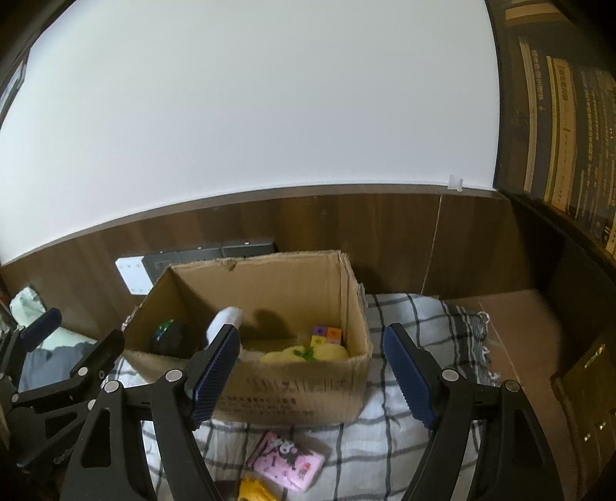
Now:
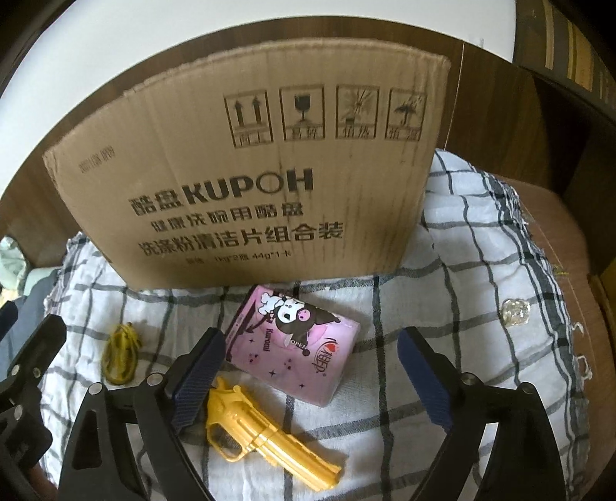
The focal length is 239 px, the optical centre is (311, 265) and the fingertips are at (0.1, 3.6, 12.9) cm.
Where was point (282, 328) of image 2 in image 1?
[281, 455]
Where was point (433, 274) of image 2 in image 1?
[379, 423]
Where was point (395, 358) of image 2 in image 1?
[347, 472]
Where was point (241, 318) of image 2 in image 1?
[259, 448]
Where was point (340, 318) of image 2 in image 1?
[313, 453]
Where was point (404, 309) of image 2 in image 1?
[357, 443]
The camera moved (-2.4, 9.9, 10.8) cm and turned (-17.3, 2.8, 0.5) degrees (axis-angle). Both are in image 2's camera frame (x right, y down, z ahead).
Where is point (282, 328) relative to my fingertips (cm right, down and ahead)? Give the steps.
In image 1: (281, 455)
Lens distortion: too large to triangulate
Depth by eye ~ 13.2 cm
Right of the camera = (x - centre x) * depth / focal length = (282 - 311) * 13.2 / 239 = -1.6 cm
Down from the camera = (y - centre y) * depth / focal length = (328 - 265) * 13.2 / 239 = 3.5 cm
From the fingertips = (right, down, depth) - fingertips = (-1.6, 3.5, 13.2) - (0.1, 3.6, 12.9) = (-1.7, -0.1, 0.3) cm
Between the fingers? yes
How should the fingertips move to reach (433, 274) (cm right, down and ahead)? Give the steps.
In image 1: (379, 423)
Lens distortion: too large to triangulate
Depth by eye ~ 16.1 cm
Right of the camera ~ 9.1 cm
Down from the camera ~ 0.7 cm
From the fingertips = (right, down, depth) - fingertips = (9.1, 0.7, 16.1) - (0.1, 3.6, 12.9) = (9.0, -2.9, 3.2) cm
Between the fingers? no
